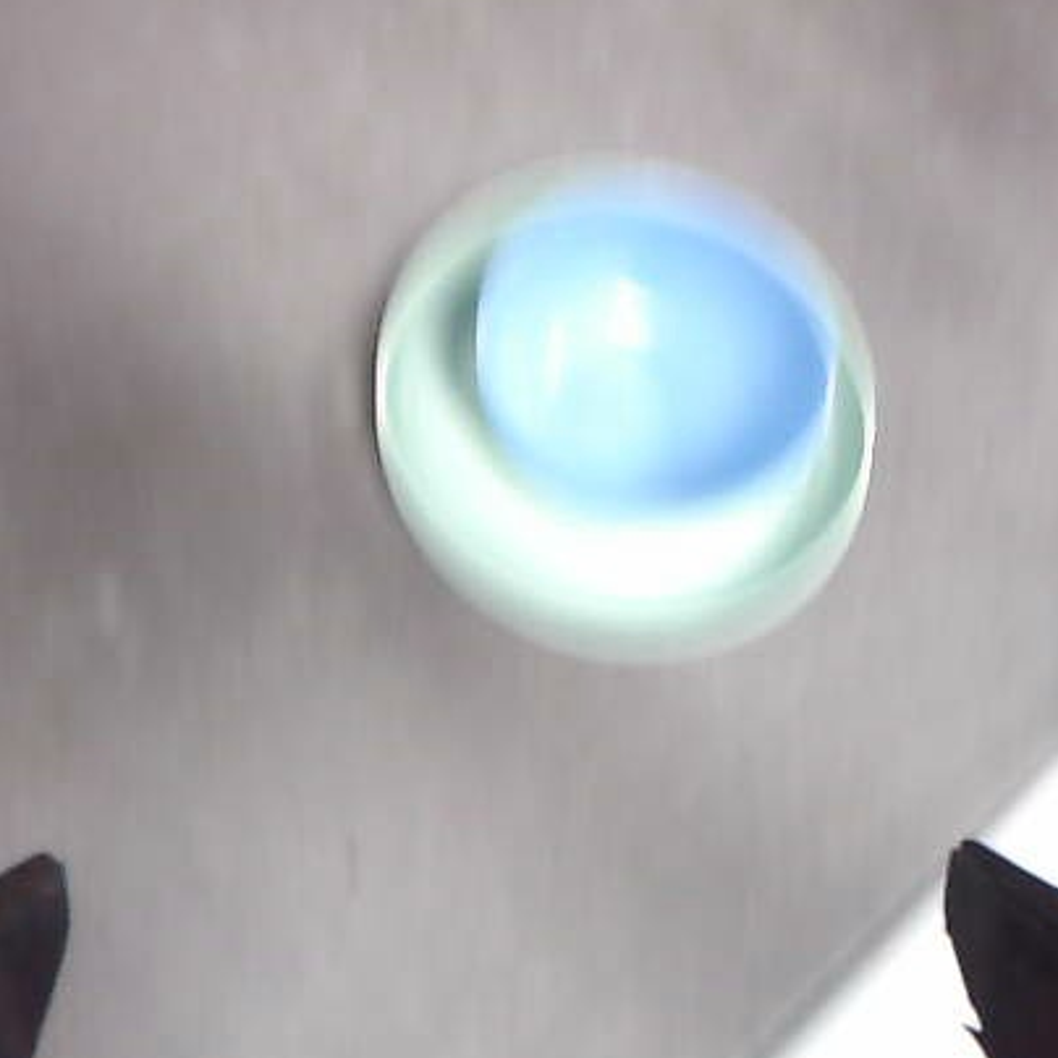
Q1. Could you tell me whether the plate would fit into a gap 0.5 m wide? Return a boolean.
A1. True

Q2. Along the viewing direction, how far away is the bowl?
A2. The z-distance from the camera to the bowl is 0.490 m.

